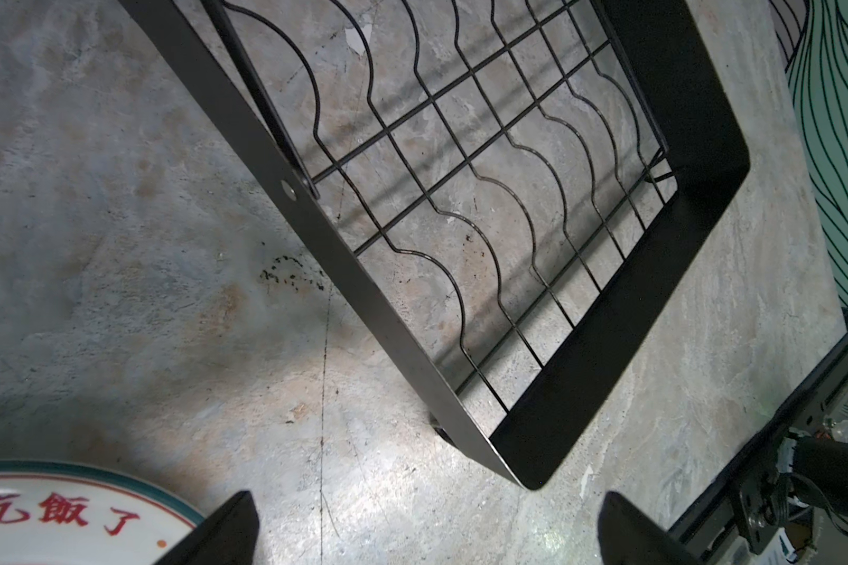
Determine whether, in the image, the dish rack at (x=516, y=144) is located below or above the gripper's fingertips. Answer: above
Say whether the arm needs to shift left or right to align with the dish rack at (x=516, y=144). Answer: right
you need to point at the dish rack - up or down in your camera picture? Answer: up
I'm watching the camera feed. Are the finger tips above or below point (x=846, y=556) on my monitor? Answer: above
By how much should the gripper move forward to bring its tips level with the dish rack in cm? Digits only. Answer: 19
